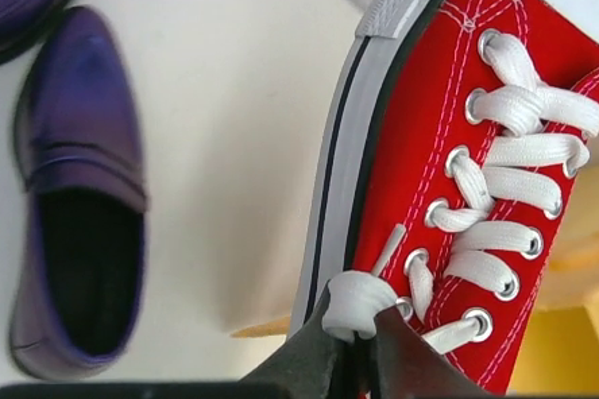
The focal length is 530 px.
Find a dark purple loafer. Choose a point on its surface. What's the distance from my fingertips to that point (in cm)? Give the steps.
Where the fingertips would meet: at (356, 285), depth ≈ 14.9 cm
Dark purple loafer: at (77, 139), depth ≈ 36.9 cm
Ahead = object depth − fingertip depth = 36.9 − 14.9 = 22.0 cm
Right of the fingertips ≈ -19.8 cm
Down from the fingertips ≈ -7.5 cm
Straight-line distance = √(ahead² + right² + down²) = √(22.0² + (-19.8)² + (-7.5)²) = 30.5 cm
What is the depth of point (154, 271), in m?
0.47
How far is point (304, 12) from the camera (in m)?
0.65
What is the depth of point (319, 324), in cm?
10.6
